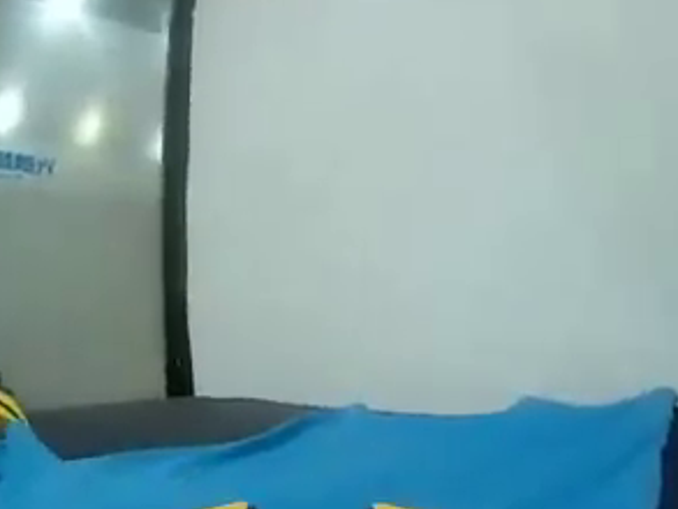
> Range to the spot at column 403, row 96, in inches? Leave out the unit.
30.3
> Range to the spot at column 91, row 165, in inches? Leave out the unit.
41.3
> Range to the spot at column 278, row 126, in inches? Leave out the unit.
38.4
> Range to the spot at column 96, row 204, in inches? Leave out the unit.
41.3
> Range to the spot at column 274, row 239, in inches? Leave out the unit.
37.6
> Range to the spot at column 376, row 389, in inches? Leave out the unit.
30.2
